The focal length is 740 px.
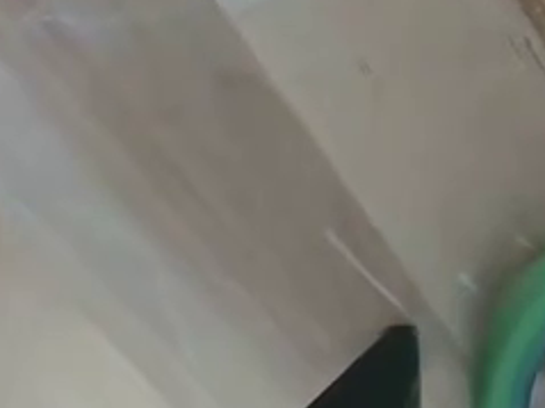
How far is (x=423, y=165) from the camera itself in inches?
3.82

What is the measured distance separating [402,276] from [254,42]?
0.121ft

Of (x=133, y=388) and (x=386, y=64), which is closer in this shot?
(x=386, y=64)

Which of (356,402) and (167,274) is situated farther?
(167,274)

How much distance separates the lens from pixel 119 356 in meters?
0.117

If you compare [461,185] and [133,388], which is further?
[133,388]

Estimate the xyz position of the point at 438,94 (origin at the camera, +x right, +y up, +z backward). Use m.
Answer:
(0.021, 0.014, -0.094)

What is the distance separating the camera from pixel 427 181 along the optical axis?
3.84 inches

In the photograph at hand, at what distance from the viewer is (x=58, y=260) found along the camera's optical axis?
113mm

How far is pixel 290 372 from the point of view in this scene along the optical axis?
4.41 inches

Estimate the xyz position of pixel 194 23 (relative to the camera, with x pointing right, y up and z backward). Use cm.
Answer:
(-0.9, 2.2, -9.8)

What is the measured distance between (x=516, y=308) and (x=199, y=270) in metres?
0.045

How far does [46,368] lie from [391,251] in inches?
2.19

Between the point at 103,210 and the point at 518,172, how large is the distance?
0.057 metres

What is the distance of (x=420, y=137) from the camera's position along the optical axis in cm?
9.6

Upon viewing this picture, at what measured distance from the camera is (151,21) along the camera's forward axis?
0.099 metres

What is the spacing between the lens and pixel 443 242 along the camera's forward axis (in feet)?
0.328

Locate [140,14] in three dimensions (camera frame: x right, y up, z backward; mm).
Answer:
(-16, 23, -99)

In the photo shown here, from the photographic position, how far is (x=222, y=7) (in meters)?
0.096
